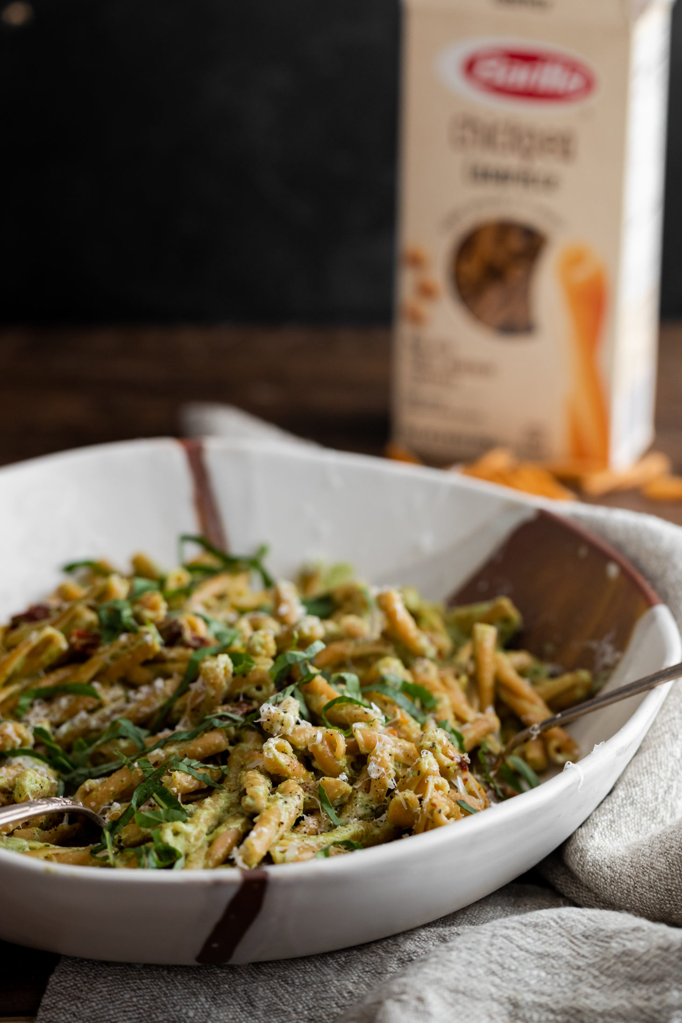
(1) What gripper opening do I need for the shredded basil leaf near (229, 558), in m?
Solution: 0.005 metres
(2) Looking at this picture, how long is the barilla logo near (516, 72)?
A) 0.035 metres
B) 0.011 metres
C) 0.063 metres
D) 0.020 metres
Solution: C
(3) I want to know how far the shredded basil leaf near (229, 558) is from the camera.
A) 0.659 metres
B) 1.127 metres
C) 1.926 metres
D) 0.386 metres
Solution: A
(4) How far does the camera sit from the barilla logo near (516, 72)?
A) 0.725 metres
B) 1.298 metres
Solution: A
